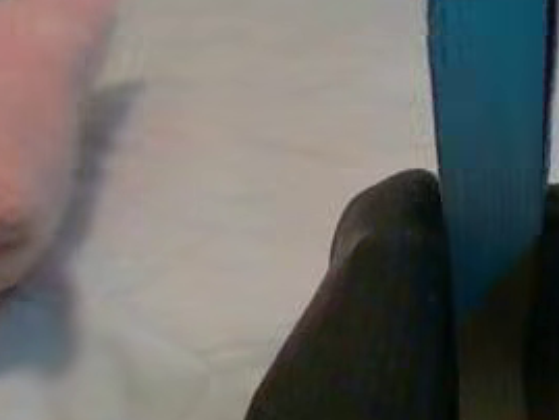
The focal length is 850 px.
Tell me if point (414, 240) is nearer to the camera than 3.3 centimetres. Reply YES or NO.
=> NO.
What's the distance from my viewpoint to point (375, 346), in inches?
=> 2.6 inches from the camera.
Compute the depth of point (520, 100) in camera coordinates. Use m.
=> It's roughly 0.070 metres from the lens.
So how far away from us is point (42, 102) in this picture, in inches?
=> The camera is 21.3 inches from point (42, 102).
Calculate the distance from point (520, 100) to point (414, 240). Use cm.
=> My estimate is 1.6 centimetres.
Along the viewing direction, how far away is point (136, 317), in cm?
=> Depth: 47.5 centimetres.
